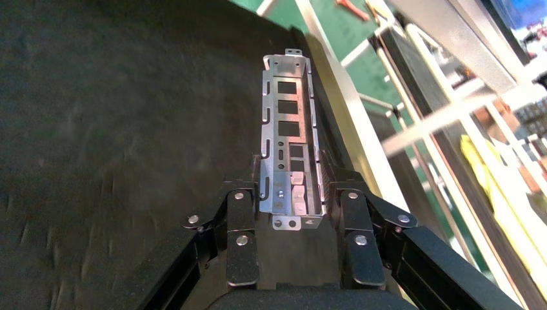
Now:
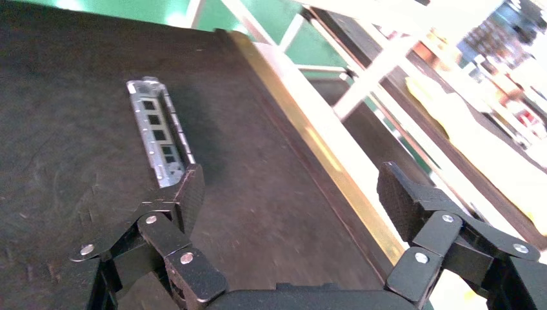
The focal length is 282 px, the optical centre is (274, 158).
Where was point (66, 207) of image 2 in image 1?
[89, 166]
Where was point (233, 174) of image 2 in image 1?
hidden
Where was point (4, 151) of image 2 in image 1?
[45, 83]
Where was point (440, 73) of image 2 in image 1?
[493, 141]
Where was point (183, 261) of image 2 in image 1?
on the gripper
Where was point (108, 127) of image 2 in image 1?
[160, 92]
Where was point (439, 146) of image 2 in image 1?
[479, 218]
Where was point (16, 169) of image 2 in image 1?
[51, 106]
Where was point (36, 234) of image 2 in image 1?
[47, 187]
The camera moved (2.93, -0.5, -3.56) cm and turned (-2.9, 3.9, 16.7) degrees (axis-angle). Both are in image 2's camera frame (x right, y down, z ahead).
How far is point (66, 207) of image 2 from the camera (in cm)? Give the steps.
In image 1: (89, 166)
Lens distortion: small
Without the rotation = (89, 166) rotated by (2.9, -3.9, -16.7) degrees = (70, 210)
Parallax in x = 70 - 66 = 4 px, too small to triangulate
Estimated depth ≈ 18.3 cm
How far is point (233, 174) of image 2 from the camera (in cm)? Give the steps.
In image 1: hidden, so can't triangulate
Estimated depth ≈ 28.5 cm
